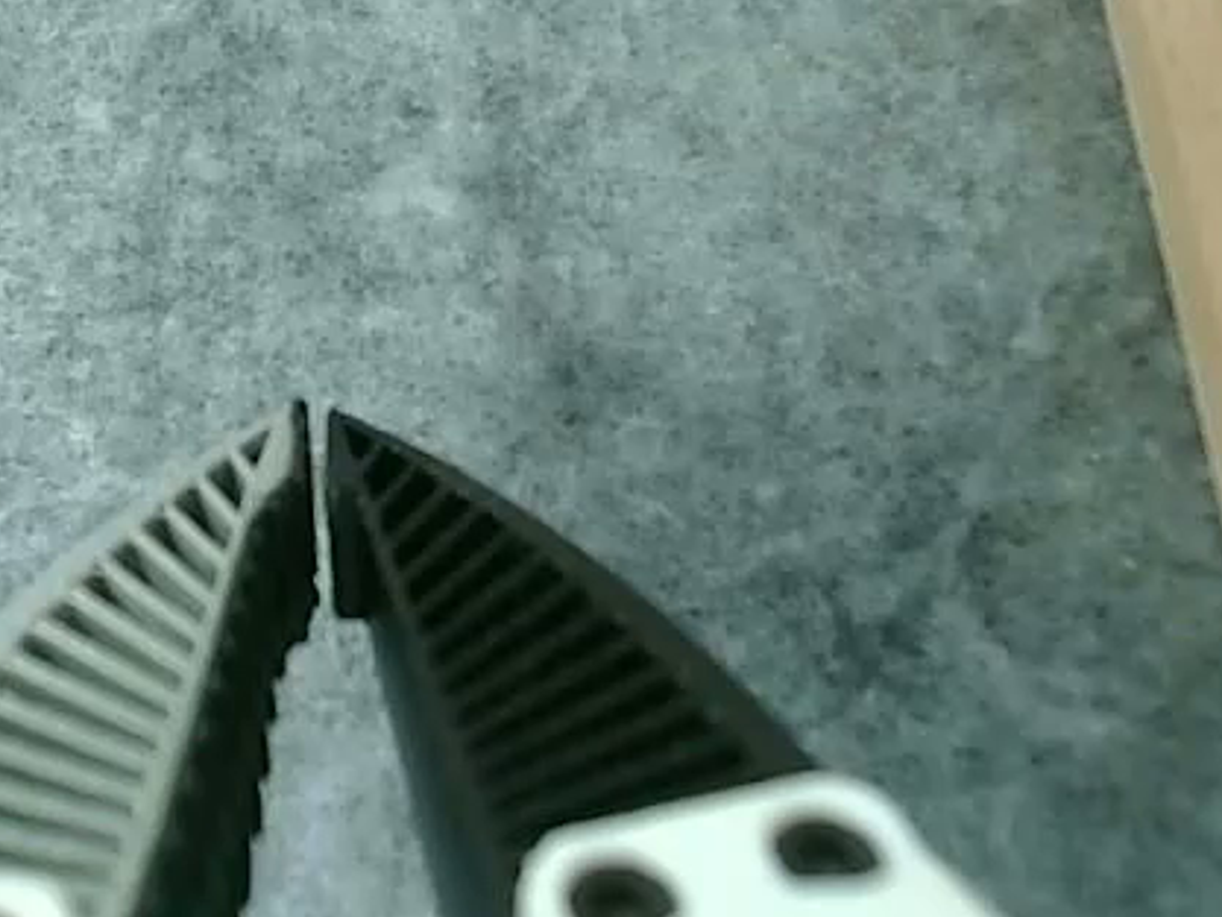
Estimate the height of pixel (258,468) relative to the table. about 26 mm
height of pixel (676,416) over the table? about 0 mm
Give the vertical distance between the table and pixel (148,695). about 49 mm
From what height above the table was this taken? about 139 mm
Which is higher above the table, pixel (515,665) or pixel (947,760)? pixel (515,665)
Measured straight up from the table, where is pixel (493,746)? about 48 mm
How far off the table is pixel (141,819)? about 57 mm
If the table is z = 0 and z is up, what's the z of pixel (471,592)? about 36 mm
